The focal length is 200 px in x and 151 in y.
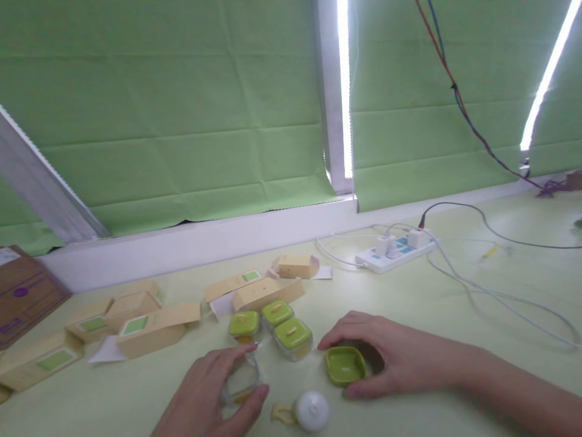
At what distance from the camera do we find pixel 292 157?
618 millimetres

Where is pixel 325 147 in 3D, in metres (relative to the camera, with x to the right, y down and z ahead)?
(0.107, -0.295, 0.628)

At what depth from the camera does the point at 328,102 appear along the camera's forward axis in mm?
558

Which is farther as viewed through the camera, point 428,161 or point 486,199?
point 486,199

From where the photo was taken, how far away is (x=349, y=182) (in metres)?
0.679

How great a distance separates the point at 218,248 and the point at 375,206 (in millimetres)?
519

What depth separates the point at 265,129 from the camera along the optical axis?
56.0cm

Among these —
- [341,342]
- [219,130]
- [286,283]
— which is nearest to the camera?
[341,342]

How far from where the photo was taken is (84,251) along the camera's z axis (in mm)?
497

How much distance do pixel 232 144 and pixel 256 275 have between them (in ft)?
1.509

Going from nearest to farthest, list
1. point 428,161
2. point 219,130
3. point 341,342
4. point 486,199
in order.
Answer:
point 341,342 → point 219,130 → point 428,161 → point 486,199

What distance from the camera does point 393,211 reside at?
0.697 m

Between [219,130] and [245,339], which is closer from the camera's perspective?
[245,339]

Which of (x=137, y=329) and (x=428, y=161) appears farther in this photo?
(x=428, y=161)

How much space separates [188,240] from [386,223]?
2.079ft

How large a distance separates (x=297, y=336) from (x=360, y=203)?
50.7 cm

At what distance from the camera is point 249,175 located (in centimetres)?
60.1

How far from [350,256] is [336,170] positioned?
36.6 centimetres

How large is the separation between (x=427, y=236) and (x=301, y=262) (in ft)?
1.042

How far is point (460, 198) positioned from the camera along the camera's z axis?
77.1cm

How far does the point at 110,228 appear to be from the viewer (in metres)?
0.577

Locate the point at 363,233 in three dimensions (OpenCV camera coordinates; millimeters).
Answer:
(233, 65, 639)

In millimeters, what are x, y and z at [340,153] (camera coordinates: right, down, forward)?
(153, -269, 630)
